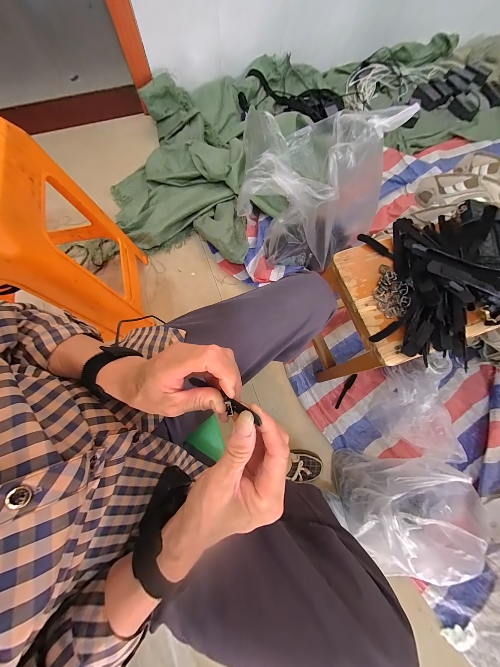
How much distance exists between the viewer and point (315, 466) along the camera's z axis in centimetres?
63.6

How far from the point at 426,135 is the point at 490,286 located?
117.8 cm

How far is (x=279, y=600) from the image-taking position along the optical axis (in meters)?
0.26

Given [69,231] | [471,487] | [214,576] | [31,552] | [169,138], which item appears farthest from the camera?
[169,138]

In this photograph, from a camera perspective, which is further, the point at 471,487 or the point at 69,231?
the point at 69,231

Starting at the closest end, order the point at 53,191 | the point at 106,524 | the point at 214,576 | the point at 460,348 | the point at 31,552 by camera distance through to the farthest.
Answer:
1. the point at 31,552
2. the point at 106,524
3. the point at 214,576
4. the point at 460,348
5. the point at 53,191

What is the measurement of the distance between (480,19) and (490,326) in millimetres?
1929

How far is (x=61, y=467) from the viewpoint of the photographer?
156 millimetres

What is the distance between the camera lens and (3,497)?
13.8 cm

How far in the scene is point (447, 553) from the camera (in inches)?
18.60

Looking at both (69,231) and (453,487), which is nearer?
(453,487)

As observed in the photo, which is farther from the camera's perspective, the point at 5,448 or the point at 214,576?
the point at 214,576

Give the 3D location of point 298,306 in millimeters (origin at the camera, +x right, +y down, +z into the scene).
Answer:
(73, -41, 333)

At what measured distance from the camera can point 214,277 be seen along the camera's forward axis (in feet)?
2.72

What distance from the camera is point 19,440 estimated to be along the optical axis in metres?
0.15

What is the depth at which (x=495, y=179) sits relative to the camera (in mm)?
461

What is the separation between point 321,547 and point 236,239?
83.6 cm

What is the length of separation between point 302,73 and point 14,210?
4.589 ft

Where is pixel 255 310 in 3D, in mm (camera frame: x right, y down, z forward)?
(9, -36, 342)

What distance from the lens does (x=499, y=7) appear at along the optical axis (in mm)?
1091

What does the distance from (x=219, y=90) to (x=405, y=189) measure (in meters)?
0.93

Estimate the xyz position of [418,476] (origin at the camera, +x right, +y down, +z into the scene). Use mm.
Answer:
(365, 309, 476)

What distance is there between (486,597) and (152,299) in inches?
51.84
